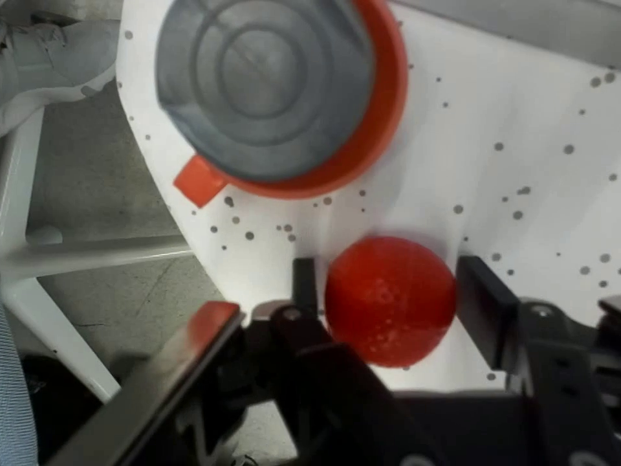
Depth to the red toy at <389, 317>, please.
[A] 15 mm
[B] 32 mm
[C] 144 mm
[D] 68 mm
[C]
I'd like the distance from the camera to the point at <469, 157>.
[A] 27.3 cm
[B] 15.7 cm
[B]
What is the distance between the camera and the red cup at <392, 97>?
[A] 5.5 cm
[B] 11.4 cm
[B]
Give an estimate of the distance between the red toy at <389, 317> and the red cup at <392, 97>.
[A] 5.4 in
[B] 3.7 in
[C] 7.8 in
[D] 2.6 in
[D]
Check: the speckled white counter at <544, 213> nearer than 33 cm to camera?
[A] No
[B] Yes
[B]
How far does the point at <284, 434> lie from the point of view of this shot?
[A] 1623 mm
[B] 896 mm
[B]
